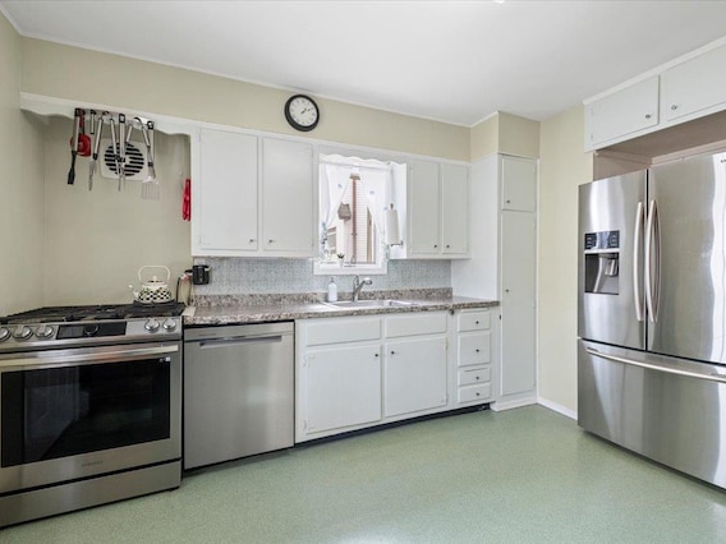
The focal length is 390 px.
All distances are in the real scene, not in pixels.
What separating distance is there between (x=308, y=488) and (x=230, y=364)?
885 mm

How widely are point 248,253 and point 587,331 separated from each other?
2628 millimetres

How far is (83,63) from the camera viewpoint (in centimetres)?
251

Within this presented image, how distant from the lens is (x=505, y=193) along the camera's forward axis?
3.52 meters

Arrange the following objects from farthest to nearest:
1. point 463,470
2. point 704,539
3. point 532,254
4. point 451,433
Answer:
point 532,254 > point 451,433 > point 463,470 > point 704,539

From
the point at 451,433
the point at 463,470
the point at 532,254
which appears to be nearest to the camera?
the point at 463,470

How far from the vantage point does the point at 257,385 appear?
2565 mm

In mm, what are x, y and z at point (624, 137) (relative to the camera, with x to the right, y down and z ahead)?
(1984, -1022, 2895)

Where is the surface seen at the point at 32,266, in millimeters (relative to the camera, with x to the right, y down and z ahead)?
(-2062, -35, 2445)

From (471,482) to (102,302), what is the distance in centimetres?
272

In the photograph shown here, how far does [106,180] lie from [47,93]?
585 mm

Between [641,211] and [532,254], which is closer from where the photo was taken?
[641,211]

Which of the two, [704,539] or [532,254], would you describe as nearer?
[704,539]

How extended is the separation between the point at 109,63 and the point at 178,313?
173 centimetres

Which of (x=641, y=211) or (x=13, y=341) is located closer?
(x=13, y=341)

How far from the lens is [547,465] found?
2499 mm

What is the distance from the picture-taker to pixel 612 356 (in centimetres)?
272

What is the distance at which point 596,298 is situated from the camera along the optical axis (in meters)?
2.82

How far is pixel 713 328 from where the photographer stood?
2.19 meters

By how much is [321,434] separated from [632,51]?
3.34 meters

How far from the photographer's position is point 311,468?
2.51m

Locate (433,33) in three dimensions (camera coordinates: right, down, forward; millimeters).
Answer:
(431, -1443, 2331)

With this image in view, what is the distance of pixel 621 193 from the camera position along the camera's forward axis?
8.73 feet
